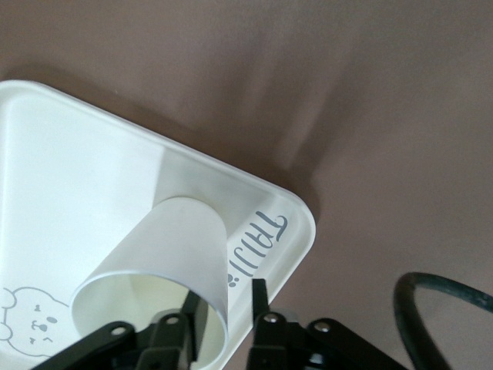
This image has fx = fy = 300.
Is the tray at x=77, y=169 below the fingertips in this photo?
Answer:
no
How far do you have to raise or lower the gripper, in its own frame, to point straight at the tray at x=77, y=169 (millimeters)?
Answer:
up by 67 mm
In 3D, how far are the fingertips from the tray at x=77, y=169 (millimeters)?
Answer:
130 mm
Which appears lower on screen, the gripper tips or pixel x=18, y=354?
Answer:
pixel x=18, y=354
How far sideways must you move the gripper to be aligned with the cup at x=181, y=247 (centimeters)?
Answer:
left by 2.3 cm
